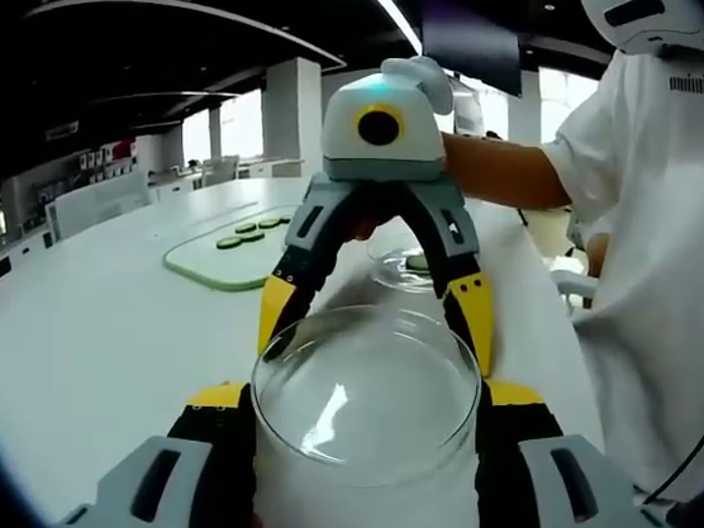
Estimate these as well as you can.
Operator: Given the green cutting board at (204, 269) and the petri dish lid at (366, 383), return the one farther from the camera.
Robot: the green cutting board
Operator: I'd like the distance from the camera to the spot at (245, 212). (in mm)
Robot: 514 millimeters
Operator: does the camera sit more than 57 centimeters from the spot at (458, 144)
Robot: no
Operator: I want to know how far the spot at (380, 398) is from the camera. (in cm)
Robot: 11.5 centimeters
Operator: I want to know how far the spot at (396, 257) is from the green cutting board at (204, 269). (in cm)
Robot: 20.5 centimeters
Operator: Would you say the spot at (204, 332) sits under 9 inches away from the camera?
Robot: yes
